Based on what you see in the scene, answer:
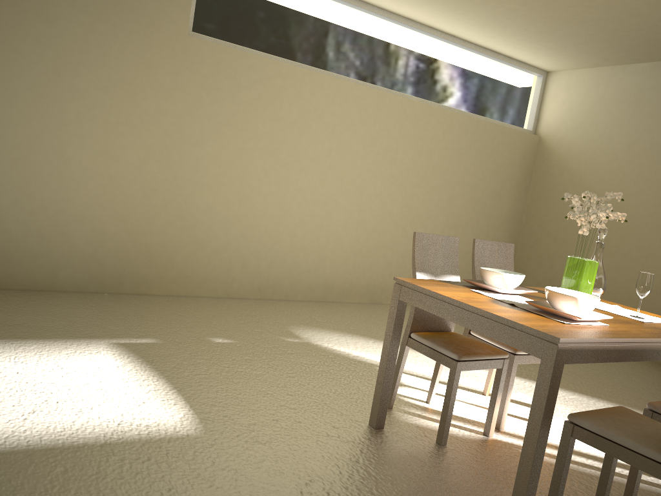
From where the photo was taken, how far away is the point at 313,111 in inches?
213

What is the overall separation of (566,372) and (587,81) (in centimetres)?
362

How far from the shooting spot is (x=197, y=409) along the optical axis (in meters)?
2.82

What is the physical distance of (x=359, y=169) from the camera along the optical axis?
5.80 m

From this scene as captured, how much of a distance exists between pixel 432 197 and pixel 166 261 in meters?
2.99

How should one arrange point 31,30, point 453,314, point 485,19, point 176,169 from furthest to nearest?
point 485,19
point 176,169
point 31,30
point 453,314

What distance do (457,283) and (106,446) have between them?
6.14 ft

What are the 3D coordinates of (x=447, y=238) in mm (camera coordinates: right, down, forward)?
(677, -54, 3324)

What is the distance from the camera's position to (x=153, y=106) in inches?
184

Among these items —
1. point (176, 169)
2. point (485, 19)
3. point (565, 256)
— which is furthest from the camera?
point (565, 256)

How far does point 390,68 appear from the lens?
5907mm

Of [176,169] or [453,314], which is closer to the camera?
[453,314]

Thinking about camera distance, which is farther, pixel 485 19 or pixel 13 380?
pixel 485 19

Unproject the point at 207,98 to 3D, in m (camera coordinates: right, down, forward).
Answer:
(-1.05, -1.28, 4.88)

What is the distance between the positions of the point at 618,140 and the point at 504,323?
15.8 feet

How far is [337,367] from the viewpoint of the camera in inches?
152

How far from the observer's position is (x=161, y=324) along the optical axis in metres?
4.14

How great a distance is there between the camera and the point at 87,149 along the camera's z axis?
14.7 feet

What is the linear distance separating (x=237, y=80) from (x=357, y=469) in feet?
11.8

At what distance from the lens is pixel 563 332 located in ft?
7.20

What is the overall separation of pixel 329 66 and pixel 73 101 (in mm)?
2367

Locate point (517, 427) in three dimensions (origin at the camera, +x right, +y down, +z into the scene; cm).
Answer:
(108, 104, 331)

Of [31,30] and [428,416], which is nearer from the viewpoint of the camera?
[428,416]
